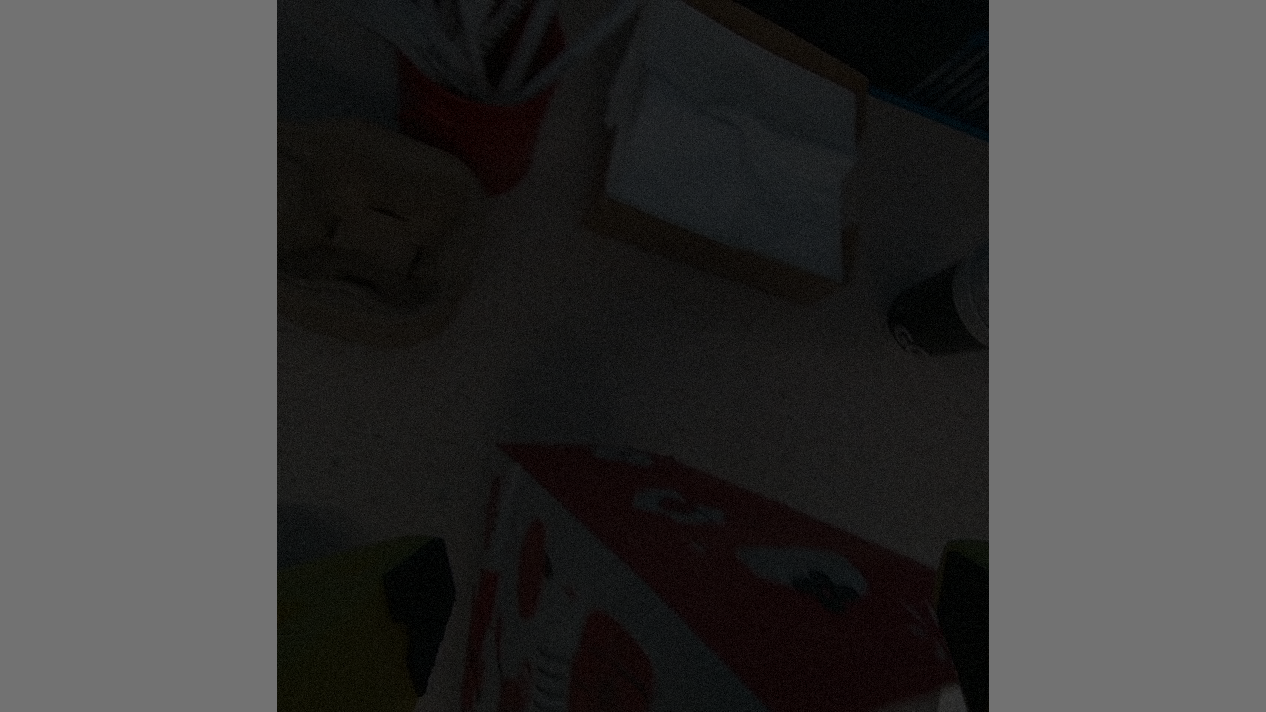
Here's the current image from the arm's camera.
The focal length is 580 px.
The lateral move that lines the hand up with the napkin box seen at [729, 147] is twenty-seven millimetres right.
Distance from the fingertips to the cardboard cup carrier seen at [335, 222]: three hundred twenty millimetres.
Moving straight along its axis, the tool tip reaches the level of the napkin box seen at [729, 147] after four hundred one millimetres.
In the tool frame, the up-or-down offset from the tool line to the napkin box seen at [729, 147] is fourteen millimetres up.
